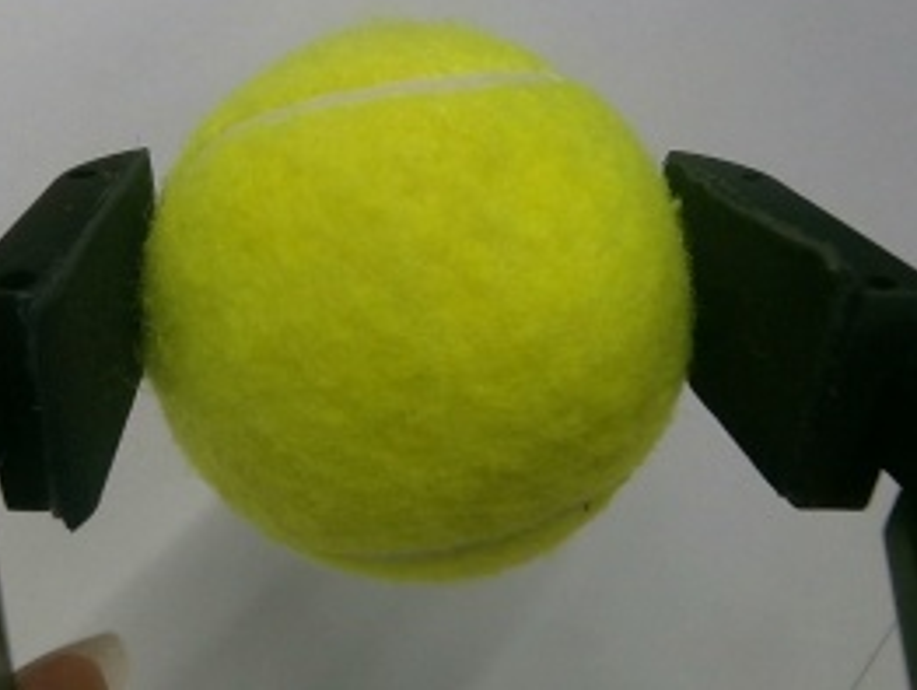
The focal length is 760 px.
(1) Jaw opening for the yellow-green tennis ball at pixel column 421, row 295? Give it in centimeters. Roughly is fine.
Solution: roughly 5 centimeters
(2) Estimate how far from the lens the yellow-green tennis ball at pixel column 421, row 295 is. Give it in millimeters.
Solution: roughly 59 millimeters
